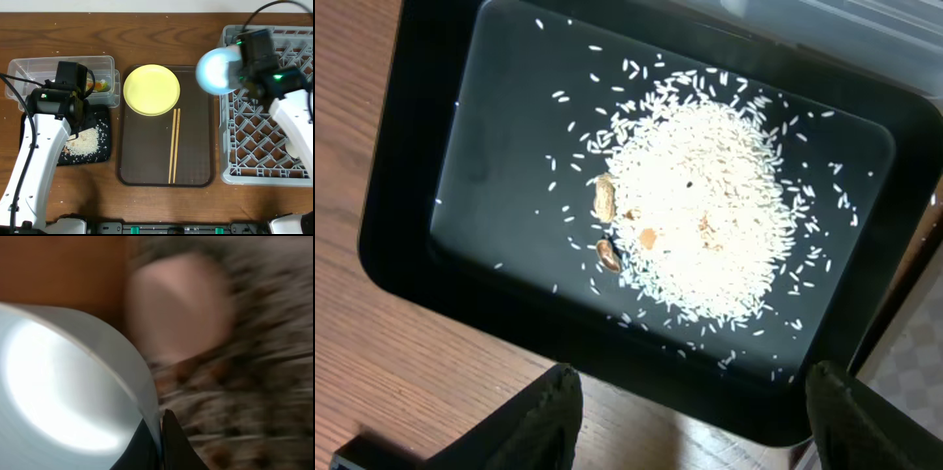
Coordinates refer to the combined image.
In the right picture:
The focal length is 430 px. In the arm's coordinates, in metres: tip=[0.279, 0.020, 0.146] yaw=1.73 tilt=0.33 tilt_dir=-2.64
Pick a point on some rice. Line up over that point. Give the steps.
Rice: pixel (694, 228)
Spot straight below the gripper: (718, 256)
Gap right in the picture ~ -0.015 m
Gap up in the picture ~ 0.016 m
Picture right, in the arm's axes = (cos(yaw), sin(yaw)) = (cos(1.73), sin(1.73)) = (-0.159, 0.987)
Picture up, in the arm's axes = (-sin(yaw), cos(yaw)) = (-0.987, -0.159)
Move = gap right * picture right + gap up * picture up = -0.015 * (-0.159, 0.987) + 0.016 * (-0.987, -0.159) = (-0.013, -0.017) m
Target = tip + move = (0.279, 0.020) + (-0.013, -0.017) = (0.266, 0.003) m
Distance to move = sqrt((-0.013)**2 + (-0.017)**2) = 0.021 m
Lined up before moving (within 0.02 m)? 0.021 >= 0.02, so no
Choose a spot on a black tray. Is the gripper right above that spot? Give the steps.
Black tray: pixel (412, 248)
Spot straight below the gripper: (718, 256)
Gap right in the picture ~ -0.194 m
Gap up in the picture ~ -0.001 m
Picture right, in the arm's axes = (cos(yaw), sin(yaw)) = (cos(1.73), sin(1.73)) = (-0.159, 0.987)
Picture up, in the arm's axes = (-sin(yaw), cos(yaw)) = (-0.987, -0.159)
Move = gap right * picture right + gap up * picture up = -0.194 * (-0.159, 0.987) + (-0.001) * (-0.987, -0.159) = (0.032, -0.191) m
Target = tip + move = (0.279, 0.020) + (0.032, -0.191) = (0.311, -0.171) m
Distance to move = sqrt(0.032**2 + (-0.191)**2) = 0.194 m
Lined up (within 0.02 m)? 0.194 >= 0.02, so no
